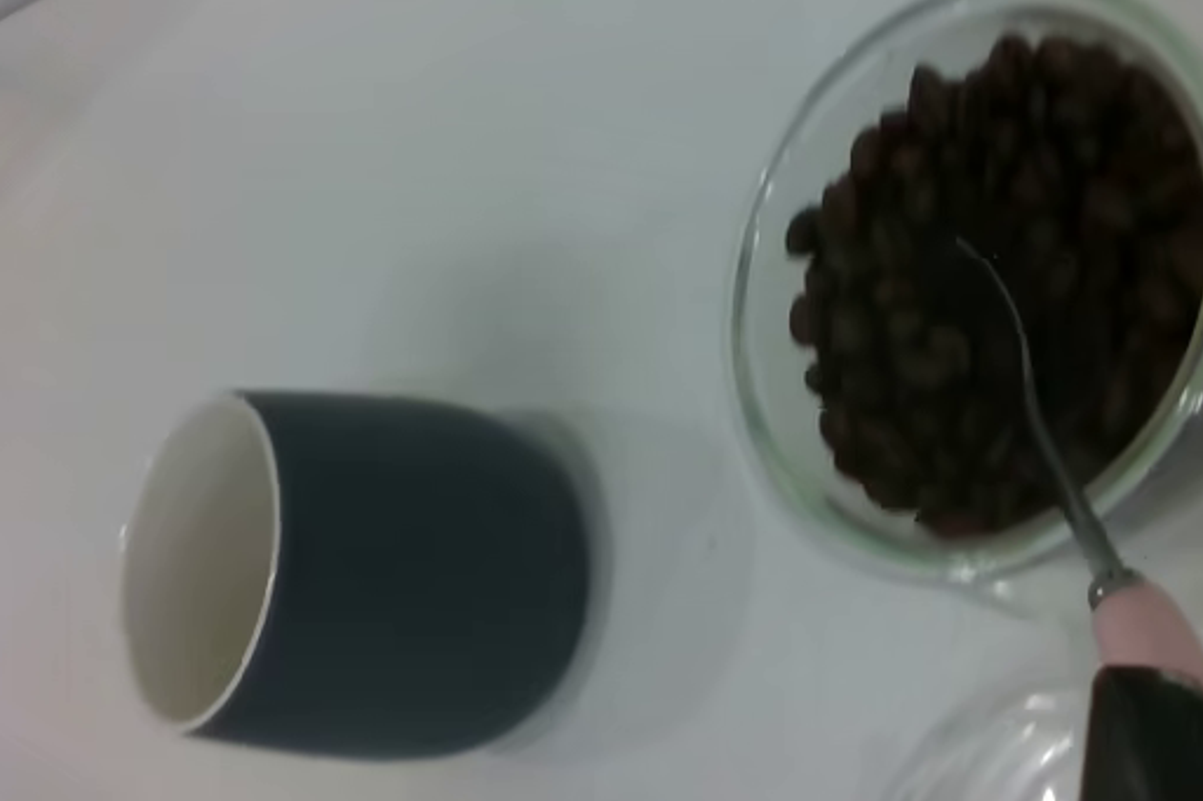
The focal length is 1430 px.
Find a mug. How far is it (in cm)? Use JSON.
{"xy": [355, 571], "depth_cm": 31.2}
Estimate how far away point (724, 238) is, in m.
0.348
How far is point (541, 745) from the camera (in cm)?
36.7
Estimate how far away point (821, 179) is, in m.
0.230
